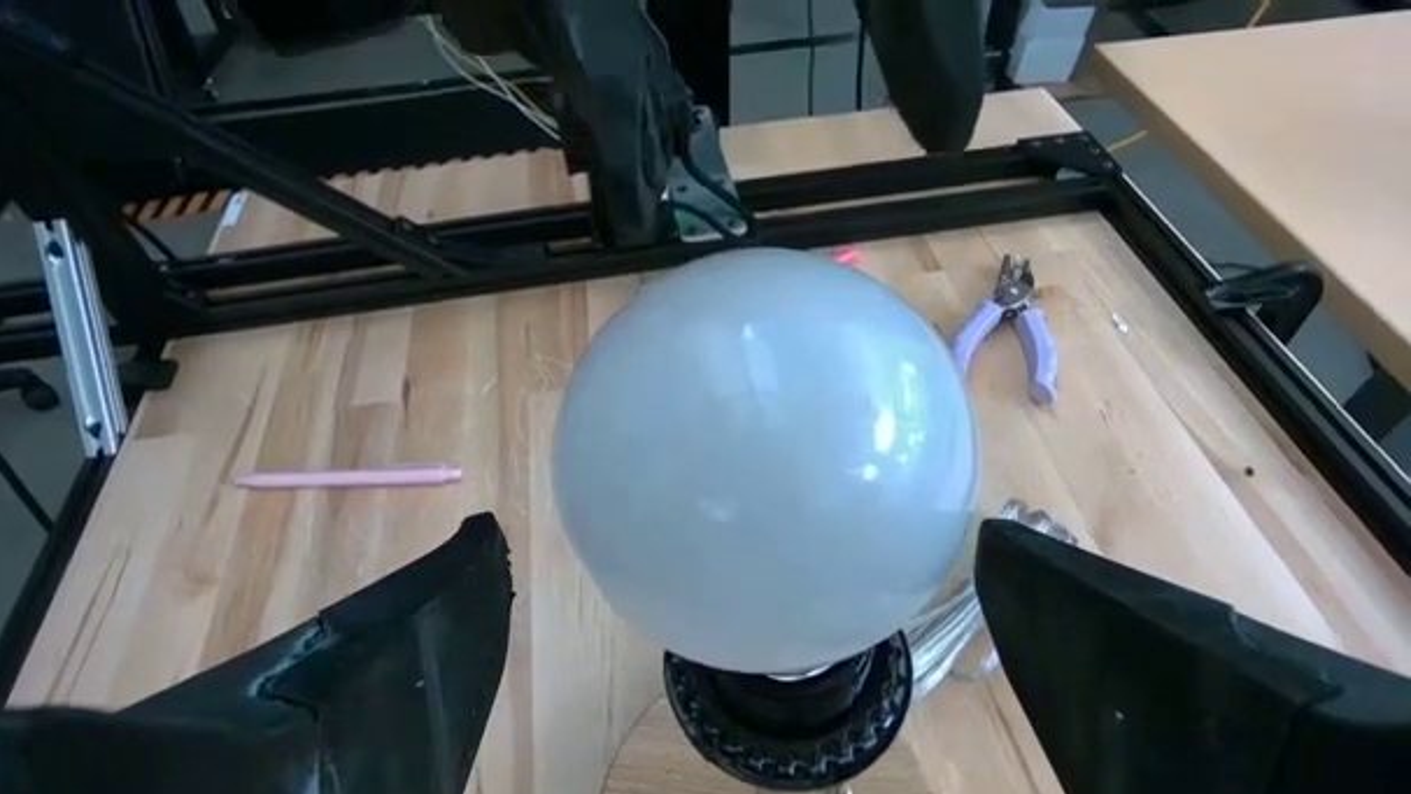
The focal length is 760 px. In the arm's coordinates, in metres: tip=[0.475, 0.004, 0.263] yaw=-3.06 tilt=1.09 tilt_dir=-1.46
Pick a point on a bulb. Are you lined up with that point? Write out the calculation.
Bulb: pixel (764, 455)
Spot straight below the gripper: (750, 550)
Offset right in the image ≈ 0.002 m
Offset up in the image ≈ -0.001 m
Image right, in the arm's axes = (cos(yaw), sin(yaw)) = (cos(-3.06), sin(-3.06)) = (-0.997, -0.082)
Image up, in the arm's axes = (-sin(yaw), cos(yaw)) = (0.082, -0.997)
Move = offset right · image right + offset up · image up = 0.002 · (-0.997, -0.082) + (-0.001) · (0.082, -0.997) = (-0.002, 0.001) m
New position = tip + move = (0.475, 0.004) + (-0.002, 0.001) = (0.473, 0.005) m
Distance to move = √((-0.002)² + 0.001²) = 0.002 m
Lined up (within 0.02 m)? 0.002 < 0.02, so yes
